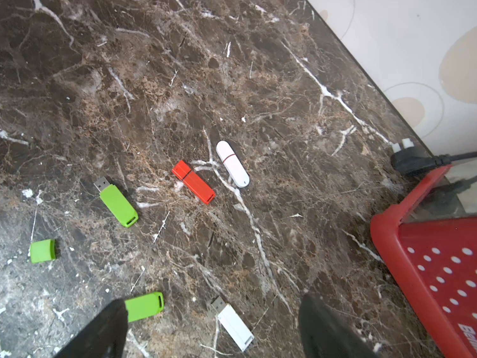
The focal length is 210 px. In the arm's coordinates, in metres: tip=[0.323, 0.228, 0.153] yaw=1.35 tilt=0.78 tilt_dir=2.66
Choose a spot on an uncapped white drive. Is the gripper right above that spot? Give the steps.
Uncapped white drive: pixel (232, 323)
Going straight down, the gripper lands at: (184, 276)
Error right in the image ≈ 0.051 m
Error up in the image ≈ -0.042 m
Image right, in the arm's axes = (cos(yaw), sin(yaw)) = (cos(1.35), sin(1.35)) = (0.219, 0.976)
Image up, in the arm's axes = (-sin(yaw), cos(yaw)) = (-0.976, 0.219)
Move = error right × image right + error up × image up = 0.051 × (0.219, 0.976) + (-0.042) × (-0.976, 0.219) = (0.052, 0.041) m
Goal = tip + move = (0.323, 0.228) + (0.052, 0.041) = (0.375, 0.269) m
Distance to move = √(0.052² + 0.041²) = 0.066 m
Lined up (within 0.02 m)? 0.066 ≥ 0.02, so no
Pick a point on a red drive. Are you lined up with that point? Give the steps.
Red drive: pixel (193, 182)
Going straight down, the gripper lands at: (184, 276)
Error right in the image ≈ 0.005 m
Error up in the image ≈ 0.095 m
Image right, in the arm's axes = (cos(yaw), sin(yaw)) = (cos(1.35), sin(1.35)) = (0.219, 0.976)
Image up, in the arm's axes = (-sin(yaw), cos(yaw)) = (-0.976, 0.219)
Move = error right × image right + error up × image up = 0.005 × (0.219, 0.976) + 0.095 × (-0.976, 0.219) = (-0.092, 0.026) m
Goal = tip + move = (0.323, 0.228) + (-0.092, 0.026) = (0.231, 0.254) m
Distance to move = √((-0.092)² + 0.026²) = 0.096 m
Lined up (within 0.02 m)? 0.096 ≥ 0.02, so no
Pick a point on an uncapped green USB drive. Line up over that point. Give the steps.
Uncapped green USB drive: pixel (119, 203)
Going straight down, the gripper lands at: (184, 276)
Error right in the image ≈ -0.070 m
Error up in the image ≈ 0.067 m
Image right, in the arm's axes = (cos(yaw), sin(yaw)) = (cos(1.35), sin(1.35)) = (0.219, 0.976)
Image up, in the arm's axes = (-sin(yaw), cos(yaw)) = (-0.976, 0.219)
Move = error right × image right + error up × image up = -0.070 × (0.219, 0.976) + 0.067 × (-0.976, 0.219) = (-0.081, -0.054) m
Goal = tip + move = (0.323, 0.228) + (-0.081, -0.054) = (0.242, 0.174) m
Distance to move = √((-0.081)² + (-0.054)²) = 0.097 m
Lined up to begin with (within 0.02 m)? 0.097 ≥ 0.02, so no
